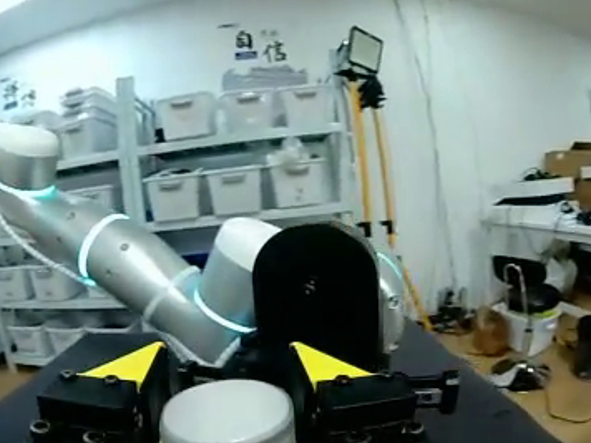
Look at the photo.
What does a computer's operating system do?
It manages the computer's hardware and lets other programs run on it.
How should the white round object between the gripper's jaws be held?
Gently and evenly from both sides.
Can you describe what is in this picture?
A silver robot arm with glowing light rings reaches across a workroom, with a black gripper with yellow tips around a white round object in front and shelves of plastic bins, a work light on a yellow tripod and a cluttered table behind.
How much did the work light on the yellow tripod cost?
The photo can't tell us that.
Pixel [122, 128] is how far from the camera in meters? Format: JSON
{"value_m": 1.64}
